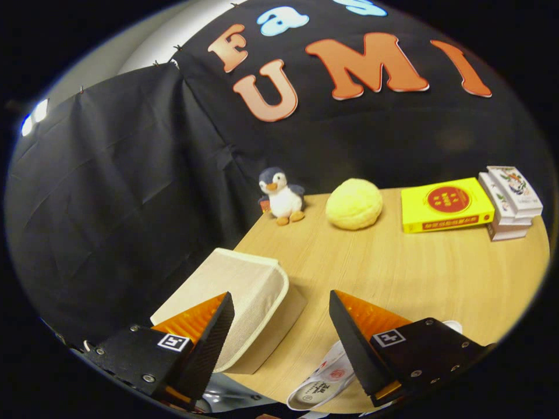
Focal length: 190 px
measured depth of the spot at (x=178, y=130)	898 millimeters
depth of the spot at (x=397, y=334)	59 millimeters
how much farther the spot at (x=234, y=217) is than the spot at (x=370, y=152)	509 millimeters
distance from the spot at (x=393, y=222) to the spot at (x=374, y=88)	506 millimeters
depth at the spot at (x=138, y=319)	648 millimeters
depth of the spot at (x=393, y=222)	470 millimeters
